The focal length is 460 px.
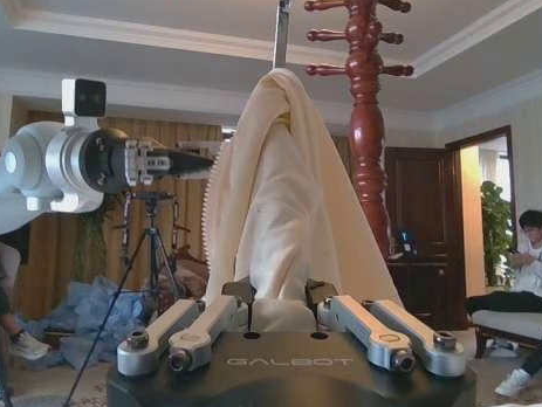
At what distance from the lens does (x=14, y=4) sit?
10.256ft

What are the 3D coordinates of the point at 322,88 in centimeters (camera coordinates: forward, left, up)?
(470.8, -53.0, 119.2)

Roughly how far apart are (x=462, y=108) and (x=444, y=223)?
131.2 centimetres

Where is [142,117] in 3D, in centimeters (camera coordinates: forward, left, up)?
(486.8, 139.2, 93.2)

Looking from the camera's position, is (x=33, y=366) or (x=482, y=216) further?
(x=482, y=216)

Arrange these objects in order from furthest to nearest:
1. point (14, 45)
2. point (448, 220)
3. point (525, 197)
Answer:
point (448, 220), point (525, 197), point (14, 45)

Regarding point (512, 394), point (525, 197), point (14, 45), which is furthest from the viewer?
point (525, 197)

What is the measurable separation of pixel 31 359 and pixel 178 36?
2.620 meters

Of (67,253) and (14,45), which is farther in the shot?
(67,253)

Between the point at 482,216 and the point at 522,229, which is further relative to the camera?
the point at 482,216

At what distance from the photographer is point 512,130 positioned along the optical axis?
14.739ft

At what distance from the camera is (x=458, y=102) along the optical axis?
199.66 inches

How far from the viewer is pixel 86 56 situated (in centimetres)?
380.5

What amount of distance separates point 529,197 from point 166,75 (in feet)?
11.733

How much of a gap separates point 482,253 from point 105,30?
4.631 m

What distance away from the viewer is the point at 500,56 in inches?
150.02

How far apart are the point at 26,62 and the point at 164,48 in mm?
1347

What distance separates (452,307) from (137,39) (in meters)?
4.240

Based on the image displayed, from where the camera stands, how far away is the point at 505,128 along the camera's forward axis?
457.9 centimetres

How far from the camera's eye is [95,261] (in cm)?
462.7

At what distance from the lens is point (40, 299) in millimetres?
4495

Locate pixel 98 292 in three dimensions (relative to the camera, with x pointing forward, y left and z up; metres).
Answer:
(3.881, 1.473, -0.767)

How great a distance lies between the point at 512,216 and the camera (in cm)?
451.6
